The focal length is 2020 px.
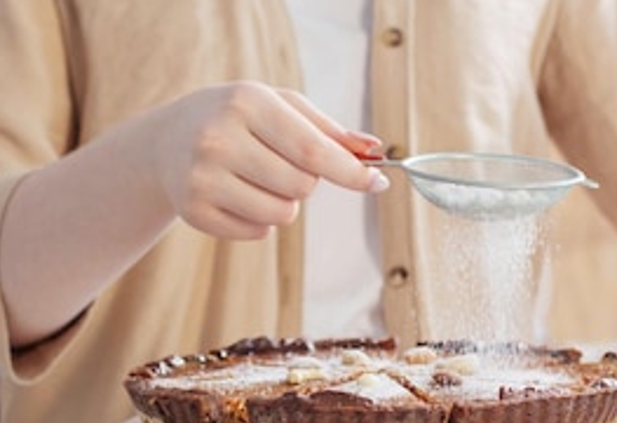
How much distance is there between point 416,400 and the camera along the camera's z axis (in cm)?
119

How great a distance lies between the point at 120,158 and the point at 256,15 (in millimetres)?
397

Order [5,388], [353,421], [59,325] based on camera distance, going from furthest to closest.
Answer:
[5,388]
[59,325]
[353,421]

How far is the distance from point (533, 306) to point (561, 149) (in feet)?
0.75

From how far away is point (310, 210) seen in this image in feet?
5.46

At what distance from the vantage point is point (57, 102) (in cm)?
161

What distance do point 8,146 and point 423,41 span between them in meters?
0.36

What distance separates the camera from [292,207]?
3.90ft

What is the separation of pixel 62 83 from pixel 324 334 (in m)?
0.29

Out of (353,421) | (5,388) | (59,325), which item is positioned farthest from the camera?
(5,388)

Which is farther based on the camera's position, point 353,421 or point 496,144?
point 496,144

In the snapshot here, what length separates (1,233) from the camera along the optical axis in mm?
1382

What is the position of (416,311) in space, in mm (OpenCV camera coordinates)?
(87, 80, 1628)

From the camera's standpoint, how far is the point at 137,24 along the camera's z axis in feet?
5.33

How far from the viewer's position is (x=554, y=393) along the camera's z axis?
1.19 metres

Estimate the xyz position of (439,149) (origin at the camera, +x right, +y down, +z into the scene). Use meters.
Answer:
(0.11, -0.05, 1.66)

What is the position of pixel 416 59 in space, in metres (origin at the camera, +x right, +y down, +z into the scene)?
(0.09, -0.12, 1.66)

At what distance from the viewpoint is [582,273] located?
9.71 feet

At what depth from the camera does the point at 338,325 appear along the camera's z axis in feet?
5.44

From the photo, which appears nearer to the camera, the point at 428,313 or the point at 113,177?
the point at 113,177

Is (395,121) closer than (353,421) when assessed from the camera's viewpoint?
No

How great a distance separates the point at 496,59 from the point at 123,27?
31 cm

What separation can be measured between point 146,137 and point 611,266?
1.79 m
